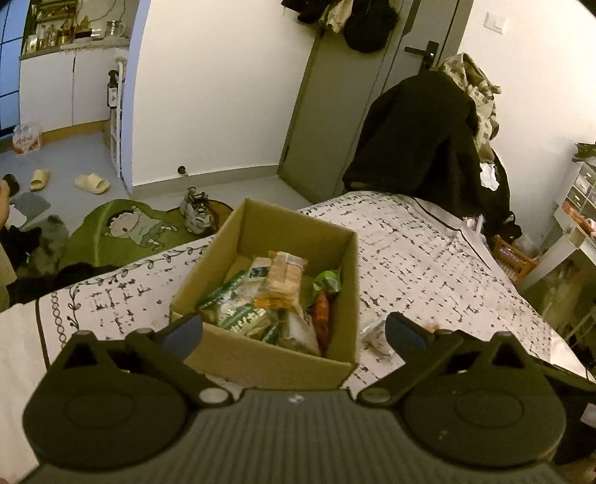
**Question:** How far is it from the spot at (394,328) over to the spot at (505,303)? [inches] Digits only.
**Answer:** 20.9

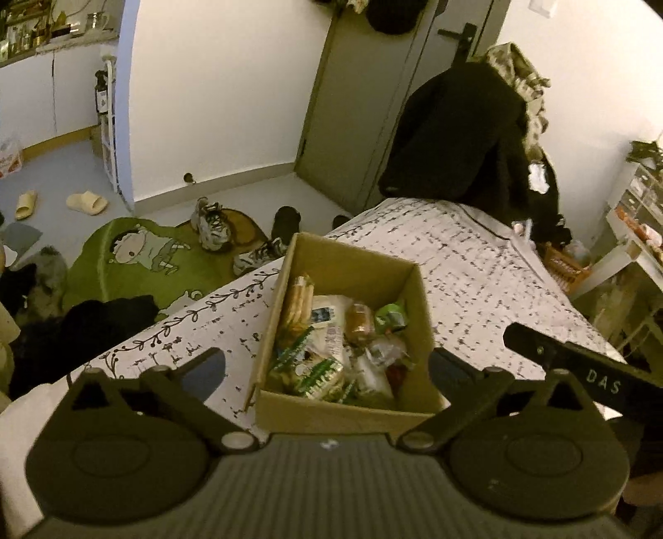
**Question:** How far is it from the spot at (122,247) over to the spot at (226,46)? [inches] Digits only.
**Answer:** 33.9

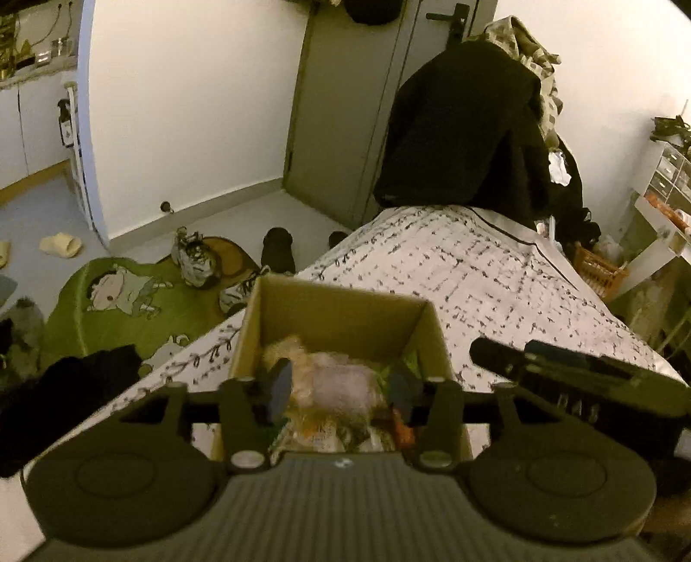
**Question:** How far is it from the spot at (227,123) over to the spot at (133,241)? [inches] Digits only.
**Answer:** 23.3

